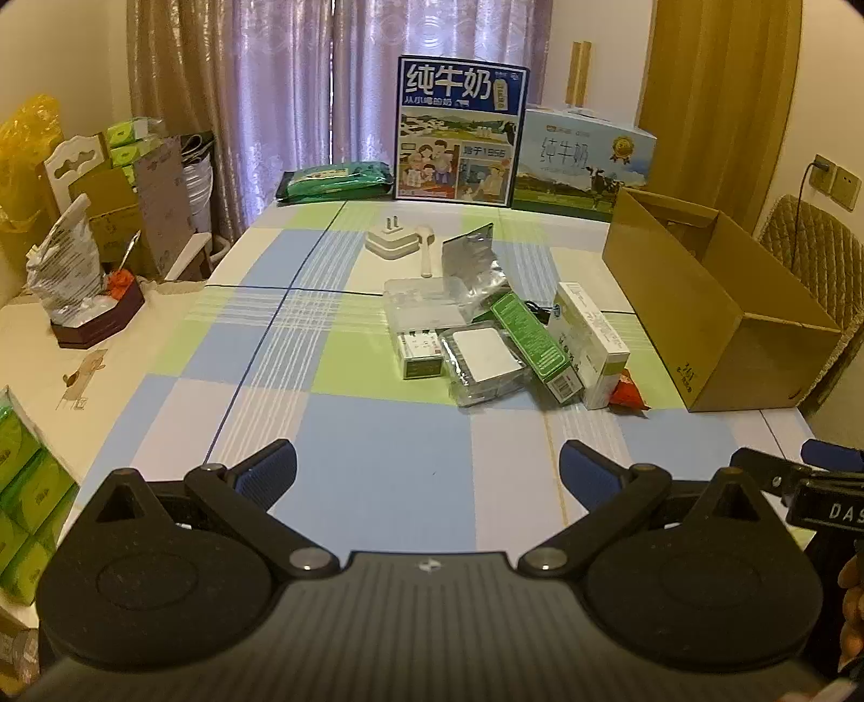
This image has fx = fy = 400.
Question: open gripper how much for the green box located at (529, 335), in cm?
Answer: 3.2 cm

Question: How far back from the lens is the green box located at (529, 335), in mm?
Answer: 368 mm

